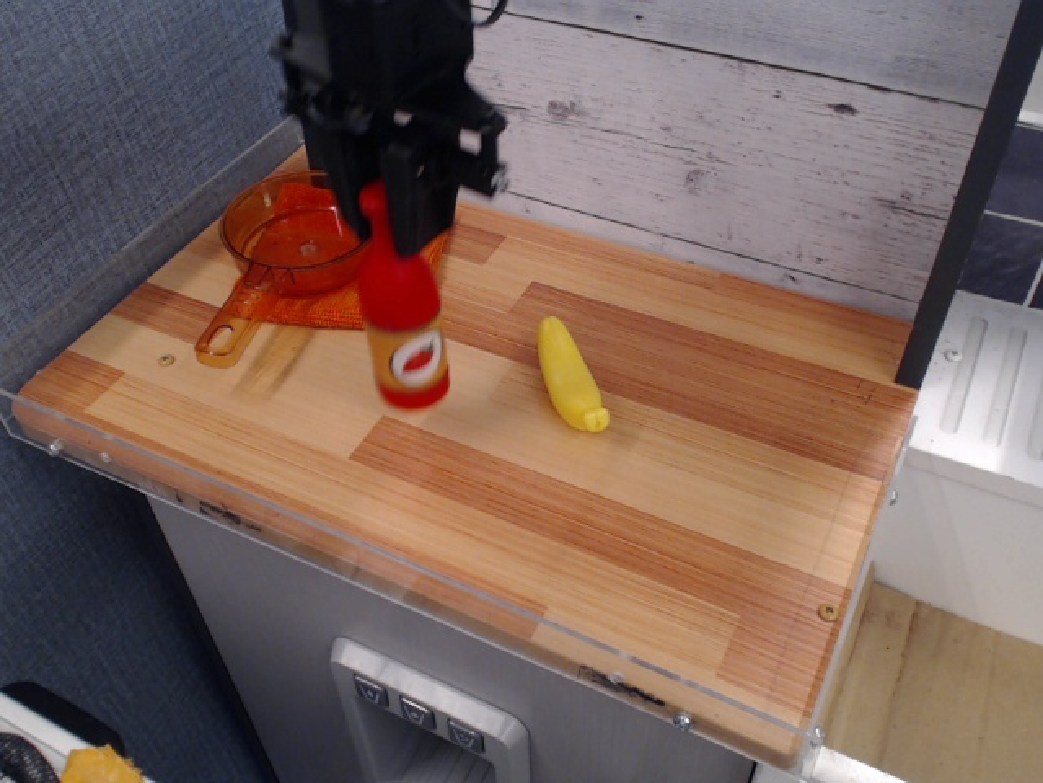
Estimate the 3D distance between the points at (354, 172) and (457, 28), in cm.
6.5
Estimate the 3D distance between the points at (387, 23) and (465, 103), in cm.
3.5
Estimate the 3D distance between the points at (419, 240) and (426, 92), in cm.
5.5
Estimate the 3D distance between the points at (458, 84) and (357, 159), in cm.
5.3
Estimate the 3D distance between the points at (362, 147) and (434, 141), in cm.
3.9
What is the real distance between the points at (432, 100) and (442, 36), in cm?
2.5
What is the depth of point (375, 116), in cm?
35.5
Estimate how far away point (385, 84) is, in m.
0.324
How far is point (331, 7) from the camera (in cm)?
31.7
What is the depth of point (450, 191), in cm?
36.8
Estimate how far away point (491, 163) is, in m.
0.330
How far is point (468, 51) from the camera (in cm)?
34.8
